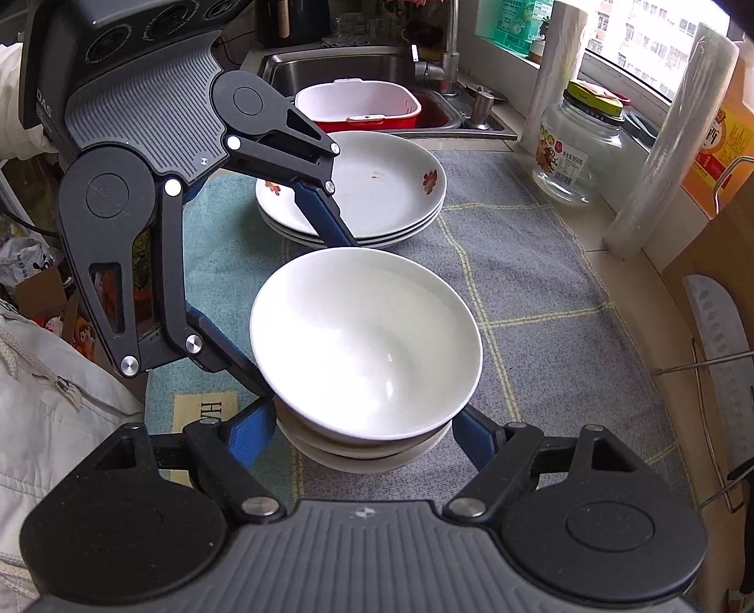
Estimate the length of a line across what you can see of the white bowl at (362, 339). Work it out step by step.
Real span ≈ 9.6 cm
Edge pixels: (250, 319), (480, 368)
Span in the image = √((480 − 250)² + (368 − 319)²) = 235 px
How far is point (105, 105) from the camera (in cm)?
8.7
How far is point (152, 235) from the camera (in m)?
0.116
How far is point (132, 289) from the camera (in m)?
0.104
